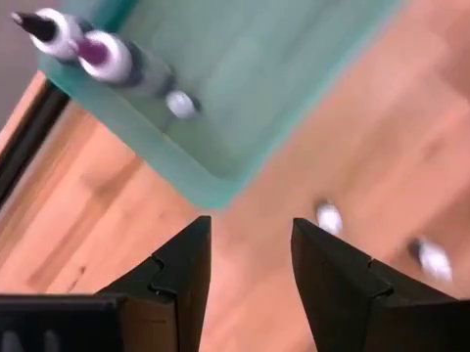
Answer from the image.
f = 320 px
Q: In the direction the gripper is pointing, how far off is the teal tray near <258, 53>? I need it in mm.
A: 197 mm
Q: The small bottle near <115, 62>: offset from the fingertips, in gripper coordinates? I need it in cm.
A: 8.0 cm left, 5.7 cm up, 11.3 cm forward
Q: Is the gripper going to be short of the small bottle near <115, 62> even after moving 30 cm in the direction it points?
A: No
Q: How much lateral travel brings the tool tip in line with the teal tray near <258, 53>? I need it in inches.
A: 0.6 in right
